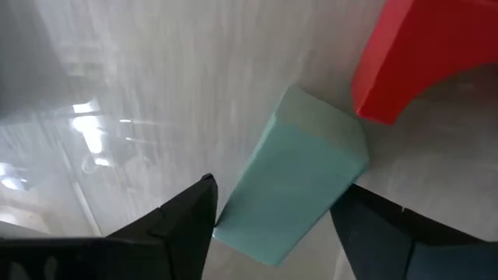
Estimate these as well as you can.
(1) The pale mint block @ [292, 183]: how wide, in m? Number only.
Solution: 0.029
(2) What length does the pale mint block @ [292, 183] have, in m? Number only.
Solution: 0.065
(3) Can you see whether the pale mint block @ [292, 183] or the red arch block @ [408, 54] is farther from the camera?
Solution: pale mint block
